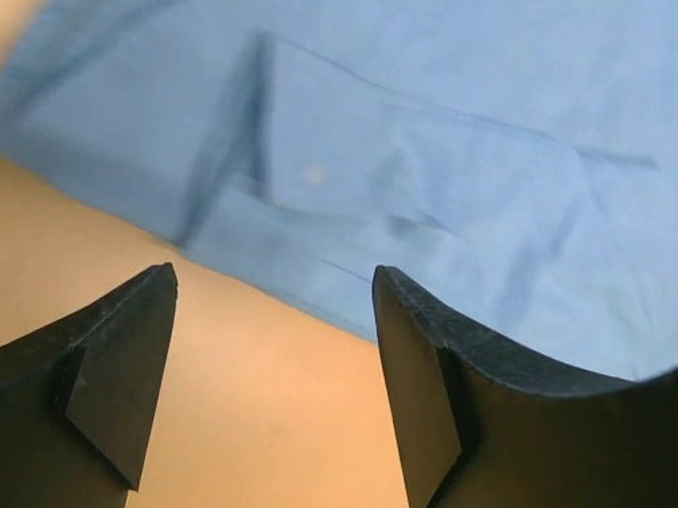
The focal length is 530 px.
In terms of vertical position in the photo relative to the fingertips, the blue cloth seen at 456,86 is further up.
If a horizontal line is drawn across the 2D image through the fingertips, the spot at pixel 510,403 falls below it.
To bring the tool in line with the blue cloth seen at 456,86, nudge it right.
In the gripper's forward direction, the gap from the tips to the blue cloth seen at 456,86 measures 12.6 centimeters.
